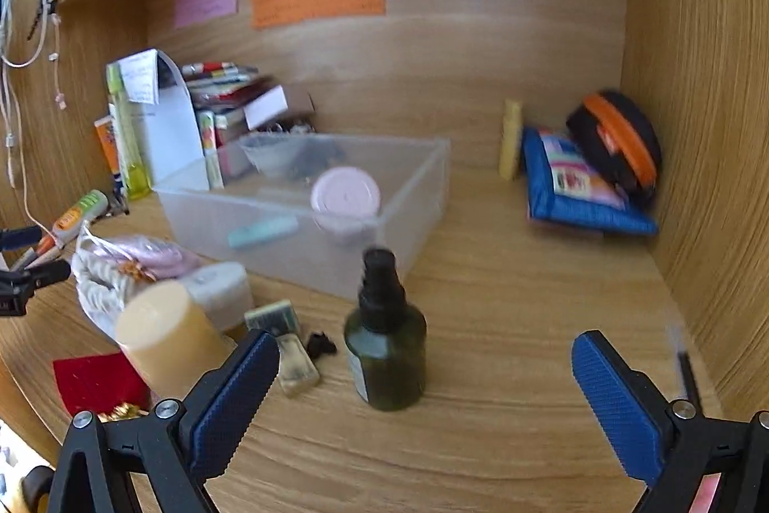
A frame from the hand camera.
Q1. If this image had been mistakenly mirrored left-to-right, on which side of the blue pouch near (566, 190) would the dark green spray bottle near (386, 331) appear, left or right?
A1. right

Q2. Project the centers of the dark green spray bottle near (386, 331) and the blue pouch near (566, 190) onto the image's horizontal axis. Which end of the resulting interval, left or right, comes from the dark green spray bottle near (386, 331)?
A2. left

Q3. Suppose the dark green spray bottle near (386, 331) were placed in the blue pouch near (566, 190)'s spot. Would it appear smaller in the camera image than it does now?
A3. yes

